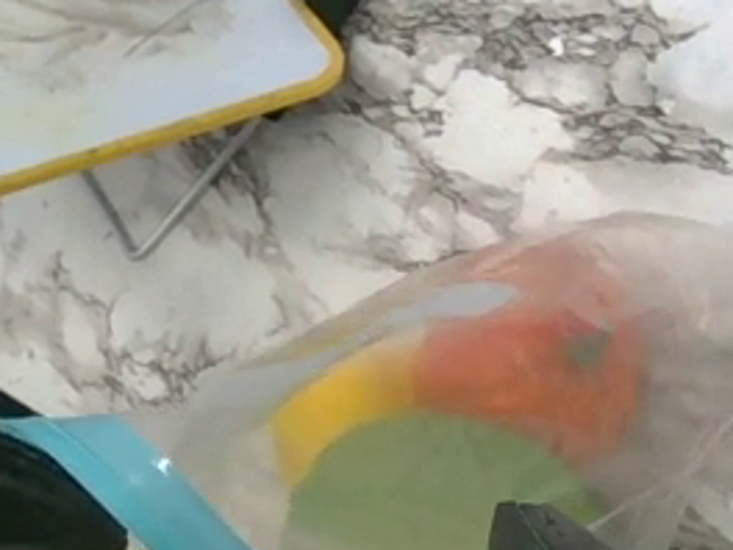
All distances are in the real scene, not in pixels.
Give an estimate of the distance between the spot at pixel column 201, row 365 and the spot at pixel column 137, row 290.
Around 0.06 metres.
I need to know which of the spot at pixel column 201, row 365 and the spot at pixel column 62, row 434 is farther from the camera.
I think the spot at pixel column 201, row 365.
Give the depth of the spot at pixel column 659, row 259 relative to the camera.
Estimated at 0.43 metres.
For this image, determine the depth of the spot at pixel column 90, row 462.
Around 0.20 metres.
